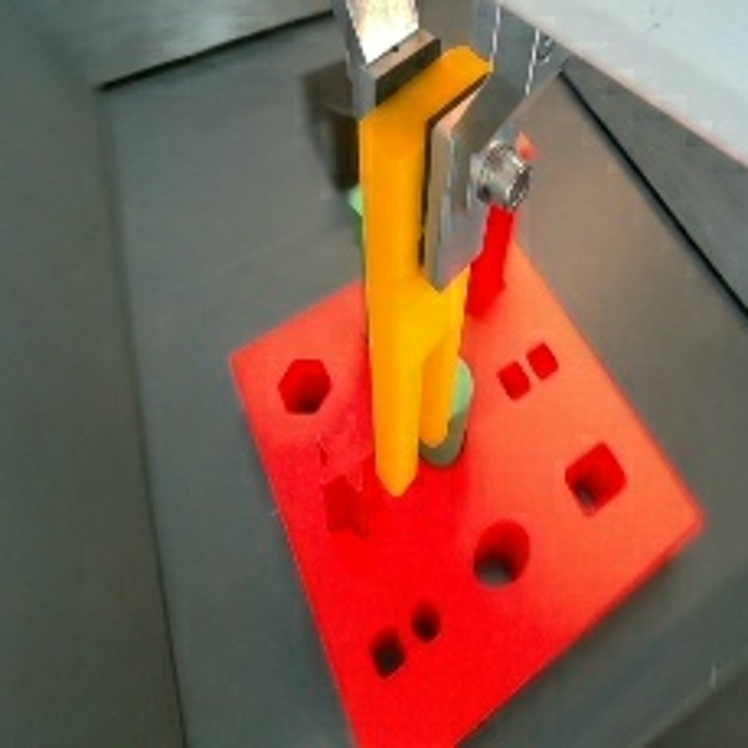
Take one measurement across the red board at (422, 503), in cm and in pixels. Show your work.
Real size ≈ 22.7 cm
Edges: (301, 573), (615, 392)
Size in the image = √((615 − 301)² + (573 − 392)²) = 362 px
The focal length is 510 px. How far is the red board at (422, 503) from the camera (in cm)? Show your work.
Distance = focal length × real size / size in the image = 510 × 22.7 / 362 = 32.0 cm
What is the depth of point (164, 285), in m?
0.458
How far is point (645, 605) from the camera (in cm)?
33.9
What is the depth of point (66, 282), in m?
0.404
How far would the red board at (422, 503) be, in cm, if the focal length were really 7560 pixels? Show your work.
Distance = focal length × real size / size in the image = 7560 × 22.7 / 362 = 474.1 cm
